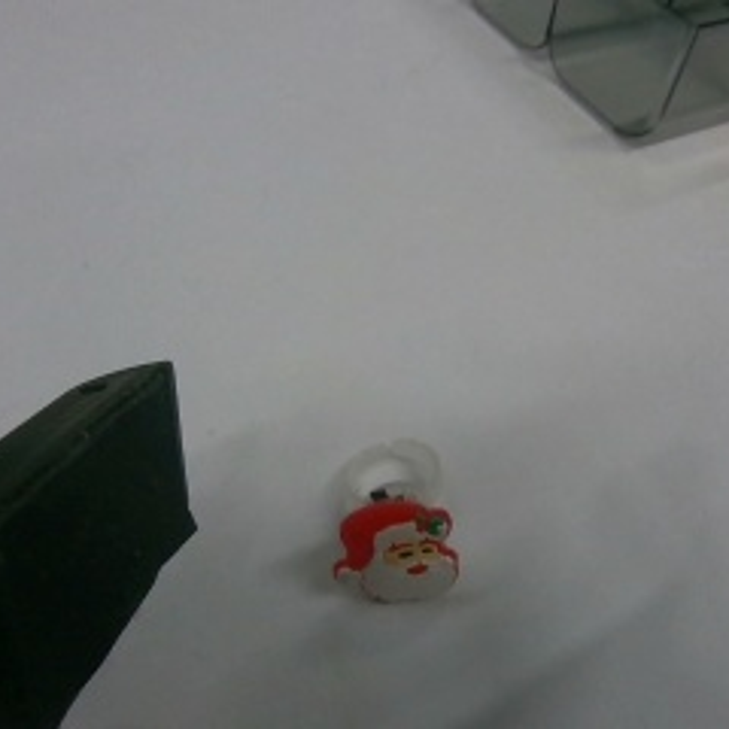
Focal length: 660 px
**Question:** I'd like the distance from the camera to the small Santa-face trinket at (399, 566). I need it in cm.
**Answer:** approximately 12.1 cm

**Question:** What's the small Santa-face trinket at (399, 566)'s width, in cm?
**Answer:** approximately 1.9 cm

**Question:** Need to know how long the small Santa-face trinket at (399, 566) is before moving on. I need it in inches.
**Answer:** approximately 1.4 in

